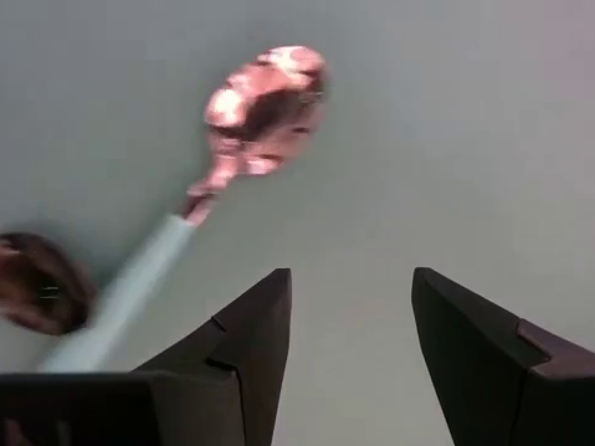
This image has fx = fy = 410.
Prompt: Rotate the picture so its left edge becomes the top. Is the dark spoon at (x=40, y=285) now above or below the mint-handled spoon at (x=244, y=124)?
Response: Above.

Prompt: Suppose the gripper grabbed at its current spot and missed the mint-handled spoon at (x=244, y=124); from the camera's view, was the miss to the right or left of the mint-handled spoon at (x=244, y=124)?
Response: Right.

